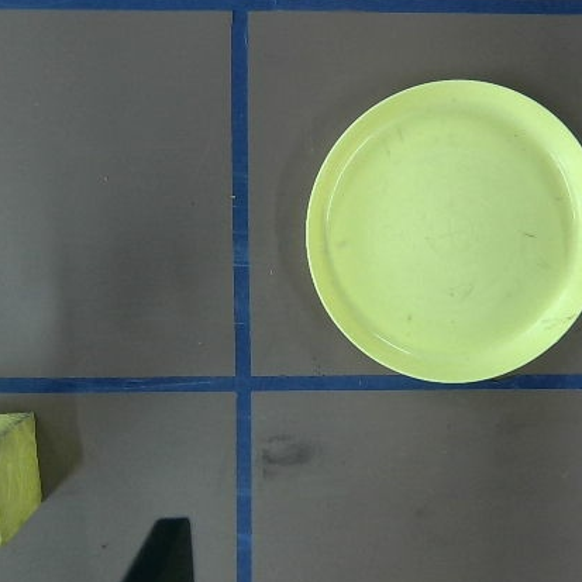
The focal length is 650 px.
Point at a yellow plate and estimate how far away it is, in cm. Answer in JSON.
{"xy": [457, 226], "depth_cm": 41.5}
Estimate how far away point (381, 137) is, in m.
0.406
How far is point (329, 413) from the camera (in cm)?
42.8
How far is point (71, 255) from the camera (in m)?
0.411
